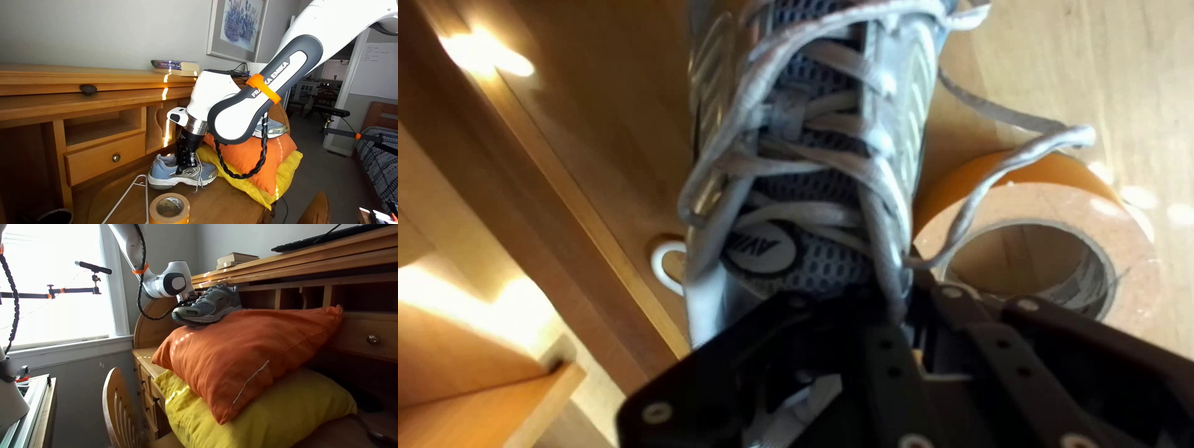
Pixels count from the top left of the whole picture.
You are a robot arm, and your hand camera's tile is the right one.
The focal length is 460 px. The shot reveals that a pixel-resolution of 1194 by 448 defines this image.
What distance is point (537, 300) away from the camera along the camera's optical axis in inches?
6.46

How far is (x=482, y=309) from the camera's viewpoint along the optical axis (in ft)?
0.498

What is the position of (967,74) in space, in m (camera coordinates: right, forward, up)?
(0.086, 0.234, 0.078)

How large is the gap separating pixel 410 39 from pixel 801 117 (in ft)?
0.929

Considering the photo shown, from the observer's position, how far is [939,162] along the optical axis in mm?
259

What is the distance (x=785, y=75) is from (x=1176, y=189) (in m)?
0.233

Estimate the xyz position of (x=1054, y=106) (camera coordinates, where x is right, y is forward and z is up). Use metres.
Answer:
(0.130, 0.233, 0.061)

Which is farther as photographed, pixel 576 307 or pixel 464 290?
pixel 576 307

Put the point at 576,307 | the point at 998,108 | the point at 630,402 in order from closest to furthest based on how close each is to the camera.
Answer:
1. the point at 630,402
2. the point at 998,108
3. the point at 576,307

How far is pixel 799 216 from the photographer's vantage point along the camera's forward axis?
0.124 meters

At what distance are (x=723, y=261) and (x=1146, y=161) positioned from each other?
0.755 ft

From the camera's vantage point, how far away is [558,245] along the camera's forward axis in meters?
0.331

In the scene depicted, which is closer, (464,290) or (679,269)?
(464,290)

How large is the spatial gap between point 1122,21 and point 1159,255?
134mm

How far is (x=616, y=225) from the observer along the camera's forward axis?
1.080 ft

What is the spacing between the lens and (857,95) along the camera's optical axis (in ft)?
0.401

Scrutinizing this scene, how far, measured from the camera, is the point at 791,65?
0.125 metres
